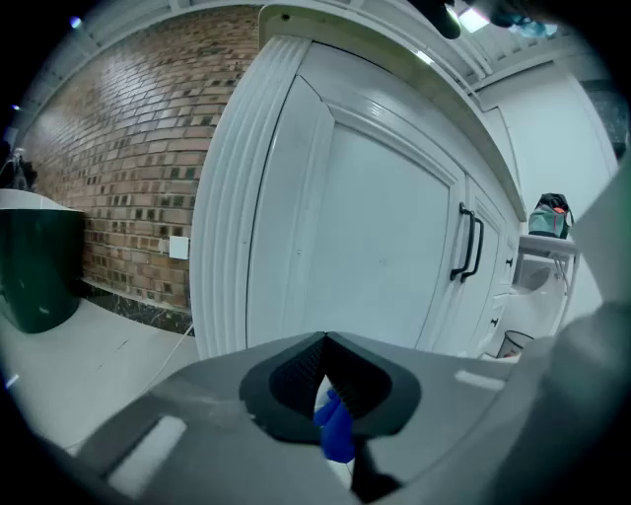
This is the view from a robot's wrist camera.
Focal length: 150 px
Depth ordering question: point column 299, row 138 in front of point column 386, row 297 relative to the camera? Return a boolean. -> true
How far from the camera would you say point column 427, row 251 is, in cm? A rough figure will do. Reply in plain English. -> 17 cm or so.
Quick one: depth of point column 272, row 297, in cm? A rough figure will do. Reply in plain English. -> Roughly 12 cm from the viewpoint.
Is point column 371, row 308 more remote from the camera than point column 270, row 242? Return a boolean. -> true
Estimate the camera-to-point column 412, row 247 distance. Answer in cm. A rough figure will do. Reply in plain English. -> 16 cm from the camera.
